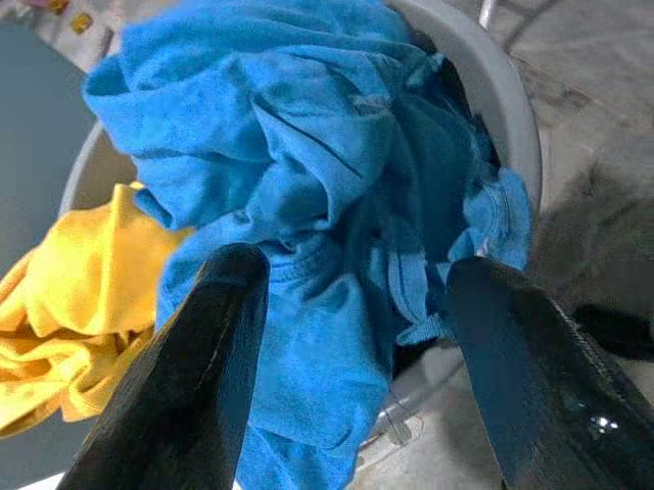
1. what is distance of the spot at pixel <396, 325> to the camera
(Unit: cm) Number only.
18.5
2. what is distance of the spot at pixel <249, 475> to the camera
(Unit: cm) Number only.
17.5
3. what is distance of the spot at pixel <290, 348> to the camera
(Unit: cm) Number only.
17.5
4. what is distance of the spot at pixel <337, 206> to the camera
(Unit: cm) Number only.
17.4
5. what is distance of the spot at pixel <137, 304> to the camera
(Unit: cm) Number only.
22.9
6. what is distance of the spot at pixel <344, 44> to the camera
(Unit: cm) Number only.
23.0
